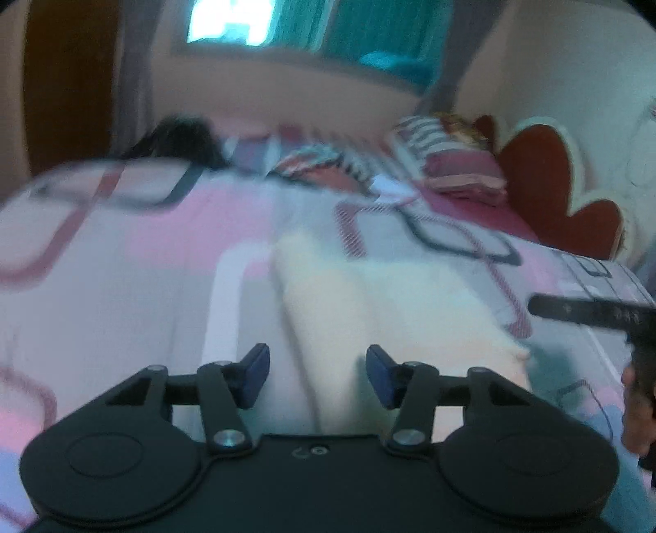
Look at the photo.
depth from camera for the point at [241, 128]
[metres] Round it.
approximately 1.40 m

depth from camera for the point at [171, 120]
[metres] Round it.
approximately 0.71 m

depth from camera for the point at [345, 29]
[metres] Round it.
approximately 1.43 m

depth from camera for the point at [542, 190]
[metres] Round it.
approximately 1.29 m

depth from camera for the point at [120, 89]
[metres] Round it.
approximately 1.19 m

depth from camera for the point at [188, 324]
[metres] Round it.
approximately 0.22 m

